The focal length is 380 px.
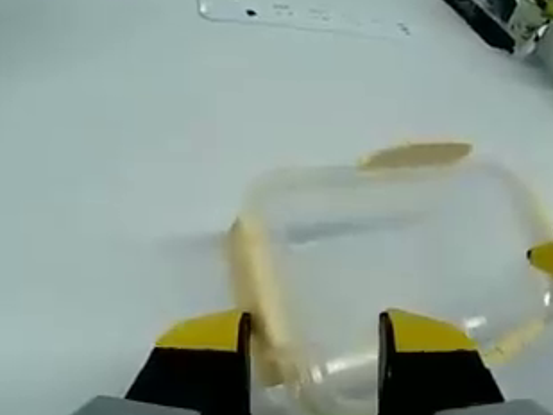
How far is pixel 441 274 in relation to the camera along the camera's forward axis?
23.7 cm

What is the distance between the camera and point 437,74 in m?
0.383

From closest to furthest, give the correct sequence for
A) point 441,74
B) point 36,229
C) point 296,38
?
point 36,229 → point 296,38 → point 441,74

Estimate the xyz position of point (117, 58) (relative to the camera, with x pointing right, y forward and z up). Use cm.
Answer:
(-13.0, 26.5, 11.2)

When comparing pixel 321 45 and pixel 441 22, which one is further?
pixel 441 22

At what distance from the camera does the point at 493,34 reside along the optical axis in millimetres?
514

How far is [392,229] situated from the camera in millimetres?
248

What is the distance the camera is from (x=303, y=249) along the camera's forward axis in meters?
0.224

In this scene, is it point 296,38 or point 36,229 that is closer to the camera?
point 36,229

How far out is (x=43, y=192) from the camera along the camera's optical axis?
19.5cm

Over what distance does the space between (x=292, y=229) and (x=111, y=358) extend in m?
0.128

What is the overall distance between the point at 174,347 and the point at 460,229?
0.790 feet

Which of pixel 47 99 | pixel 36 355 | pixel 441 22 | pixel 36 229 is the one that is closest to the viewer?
pixel 36 355

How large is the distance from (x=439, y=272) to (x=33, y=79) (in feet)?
1.064

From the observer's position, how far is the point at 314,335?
197mm

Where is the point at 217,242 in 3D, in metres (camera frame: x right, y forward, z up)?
(-0.033, 0.212, -0.020)

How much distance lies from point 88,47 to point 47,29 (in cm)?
5.3

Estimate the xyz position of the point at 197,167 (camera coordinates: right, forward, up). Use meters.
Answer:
(-0.050, 0.234, 0.024)

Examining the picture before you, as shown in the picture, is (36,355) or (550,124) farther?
(550,124)

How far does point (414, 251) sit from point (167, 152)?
0.572 ft

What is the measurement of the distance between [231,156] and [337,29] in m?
0.225

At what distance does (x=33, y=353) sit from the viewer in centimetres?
15.0

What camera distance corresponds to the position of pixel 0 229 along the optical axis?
174 millimetres
